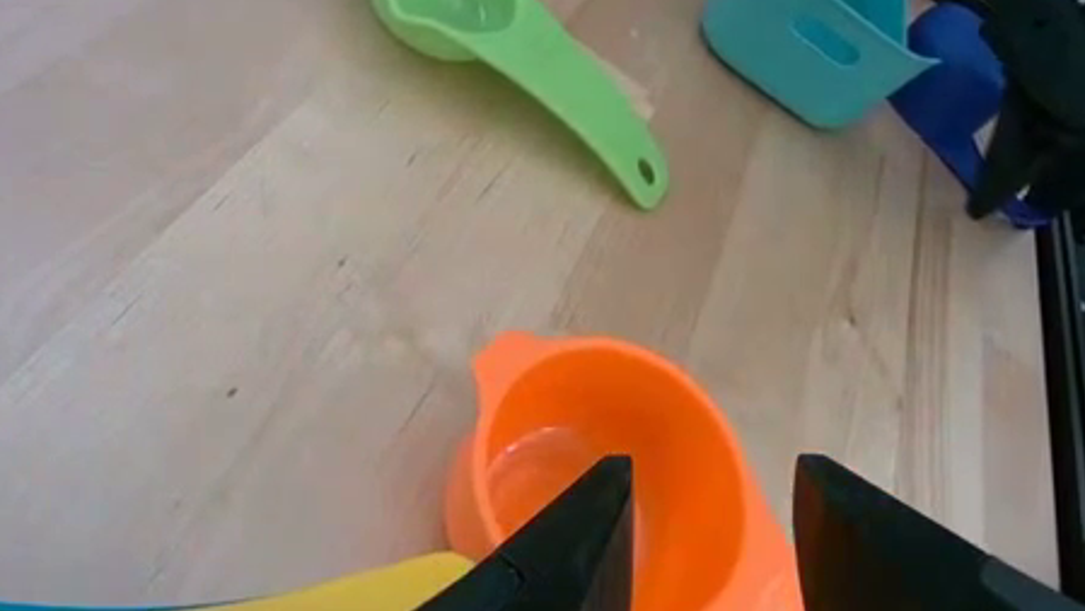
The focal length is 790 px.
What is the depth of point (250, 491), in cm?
17.3
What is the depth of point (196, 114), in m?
0.209
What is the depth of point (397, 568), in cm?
13.2
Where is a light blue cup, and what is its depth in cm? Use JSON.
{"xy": [788, 22], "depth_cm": 33.1}
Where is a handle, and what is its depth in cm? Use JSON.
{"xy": [530, 51], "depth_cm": 26.4}
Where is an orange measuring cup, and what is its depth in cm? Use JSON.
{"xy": [585, 399], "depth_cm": 20.4}
